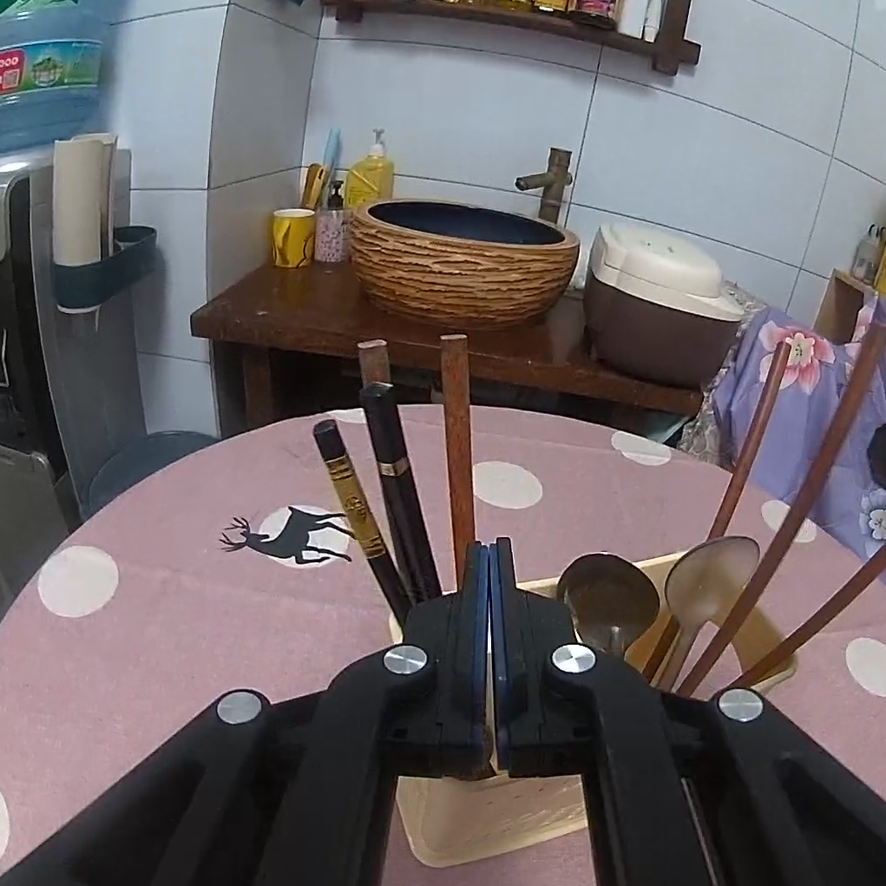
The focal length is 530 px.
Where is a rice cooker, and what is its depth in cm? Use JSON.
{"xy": [660, 296], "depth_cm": 65.9}
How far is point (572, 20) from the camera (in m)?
0.781
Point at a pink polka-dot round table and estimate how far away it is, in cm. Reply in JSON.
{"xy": [139, 618], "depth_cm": 28.3}
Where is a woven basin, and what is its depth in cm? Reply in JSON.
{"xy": [465, 259], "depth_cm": 70.0}
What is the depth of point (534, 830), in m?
0.201
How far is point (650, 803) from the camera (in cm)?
4.8
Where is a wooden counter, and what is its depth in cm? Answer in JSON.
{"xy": [279, 315], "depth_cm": 74.3}
